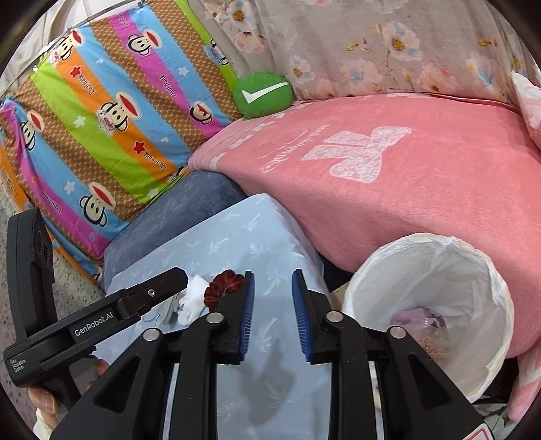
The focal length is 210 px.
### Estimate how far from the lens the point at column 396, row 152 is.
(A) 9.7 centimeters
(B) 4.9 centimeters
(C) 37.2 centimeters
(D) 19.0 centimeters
(C) 37.2 centimeters

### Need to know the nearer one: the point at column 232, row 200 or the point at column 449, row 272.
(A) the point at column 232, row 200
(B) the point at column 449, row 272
(B) the point at column 449, row 272

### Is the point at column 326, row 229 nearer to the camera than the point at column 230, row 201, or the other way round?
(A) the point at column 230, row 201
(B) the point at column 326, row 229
(B) the point at column 326, row 229

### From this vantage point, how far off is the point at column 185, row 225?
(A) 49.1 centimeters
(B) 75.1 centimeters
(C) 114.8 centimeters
(B) 75.1 centimeters

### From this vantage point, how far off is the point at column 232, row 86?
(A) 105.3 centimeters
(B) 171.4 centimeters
(A) 105.3 centimeters

